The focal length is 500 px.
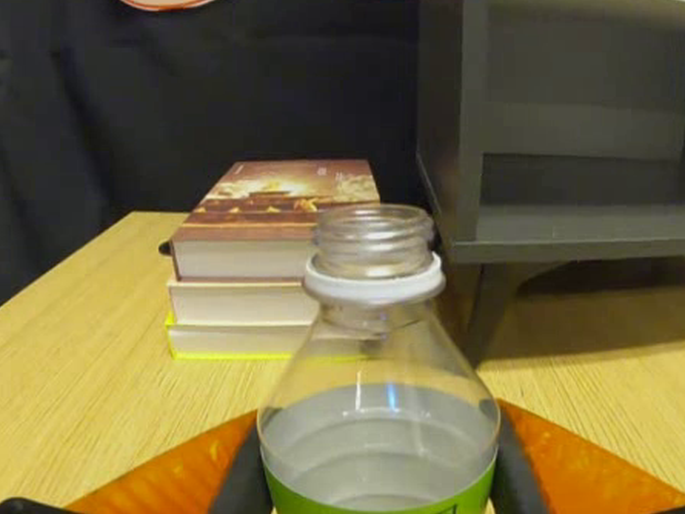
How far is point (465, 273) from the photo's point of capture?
16.07 inches

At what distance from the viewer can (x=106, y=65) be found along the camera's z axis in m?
0.731

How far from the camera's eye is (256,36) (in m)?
0.683

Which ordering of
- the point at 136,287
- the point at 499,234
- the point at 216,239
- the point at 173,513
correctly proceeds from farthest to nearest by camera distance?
1. the point at 136,287
2. the point at 216,239
3. the point at 499,234
4. the point at 173,513

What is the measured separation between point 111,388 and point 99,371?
0.031 meters

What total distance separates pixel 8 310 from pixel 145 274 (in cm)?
19.1

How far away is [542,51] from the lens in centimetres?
49.8

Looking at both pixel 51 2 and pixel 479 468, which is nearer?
pixel 479 468

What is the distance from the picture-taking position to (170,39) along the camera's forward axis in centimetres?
69.6

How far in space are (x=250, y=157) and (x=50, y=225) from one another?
1.475ft

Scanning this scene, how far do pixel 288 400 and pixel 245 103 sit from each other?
0.704 meters

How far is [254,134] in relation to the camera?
0.757 metres

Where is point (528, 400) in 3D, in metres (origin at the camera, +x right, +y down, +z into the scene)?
(0.145, 0.135, 0.359)

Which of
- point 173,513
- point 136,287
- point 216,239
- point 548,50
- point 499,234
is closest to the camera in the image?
point 173,513

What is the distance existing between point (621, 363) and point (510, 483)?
35.2cm

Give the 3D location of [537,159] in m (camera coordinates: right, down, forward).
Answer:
(0.232, -0.128, 0.541)

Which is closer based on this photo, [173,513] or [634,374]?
[173,513]

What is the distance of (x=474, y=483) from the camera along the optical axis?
107 mm

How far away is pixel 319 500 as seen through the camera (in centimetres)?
10.5

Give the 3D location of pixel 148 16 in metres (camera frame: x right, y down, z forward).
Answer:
(-0.332, -0.438, 0.680)

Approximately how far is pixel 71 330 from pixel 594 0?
612 millimetres

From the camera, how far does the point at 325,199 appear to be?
49.1cm

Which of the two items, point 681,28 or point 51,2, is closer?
point 681,28
